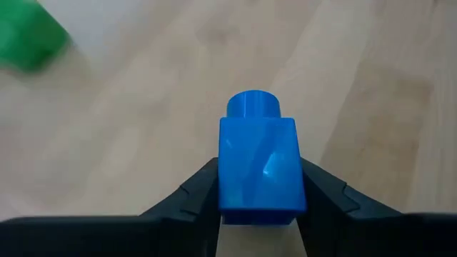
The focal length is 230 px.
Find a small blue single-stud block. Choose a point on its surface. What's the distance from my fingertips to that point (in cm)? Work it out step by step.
Where the fingertips would meet: pixel (251, 171), depth: about 11.0 cm
Small blue single-stud block: pixel (258, 160), depth: about 8.6 cm
Forward = object depth - fingertip depth = 8.6 - 11.0 = -2.4 cm
Right of the fingertips: about 0.0 cm
Down from the fingertips: about -0.8 cm
Total distance = sqrt(forward^2 + right^2 + down^2) = sqrt((-2.4)^2 + 0.0^2 + (-0.8)^2) = 2.5 cm
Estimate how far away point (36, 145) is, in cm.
13.1
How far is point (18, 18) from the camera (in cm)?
13.5
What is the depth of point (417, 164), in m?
0.128
